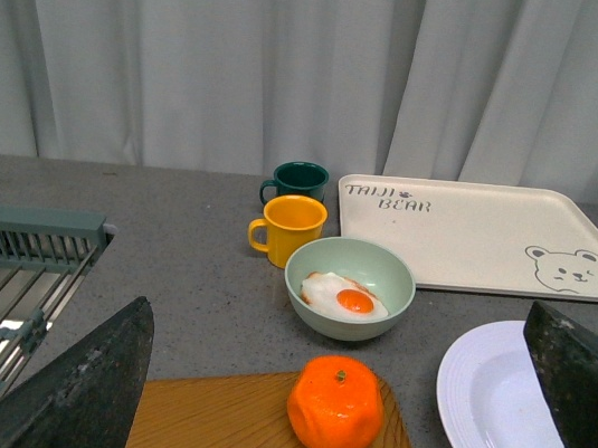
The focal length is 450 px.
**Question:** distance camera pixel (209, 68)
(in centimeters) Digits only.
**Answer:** 66.9

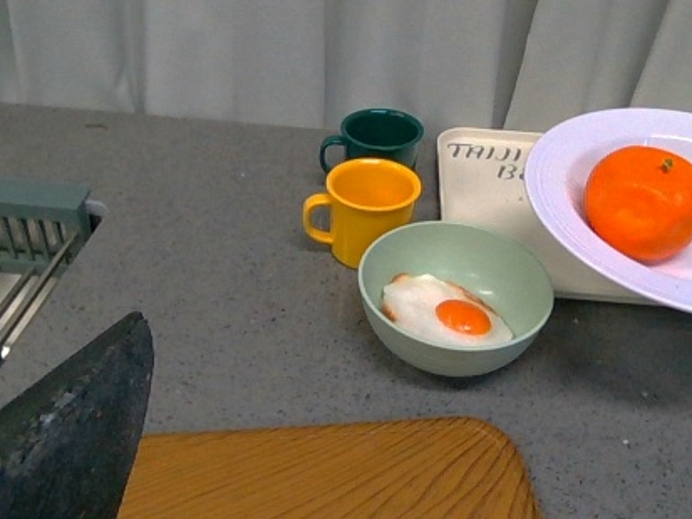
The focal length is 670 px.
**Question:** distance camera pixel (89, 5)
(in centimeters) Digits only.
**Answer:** 69.7

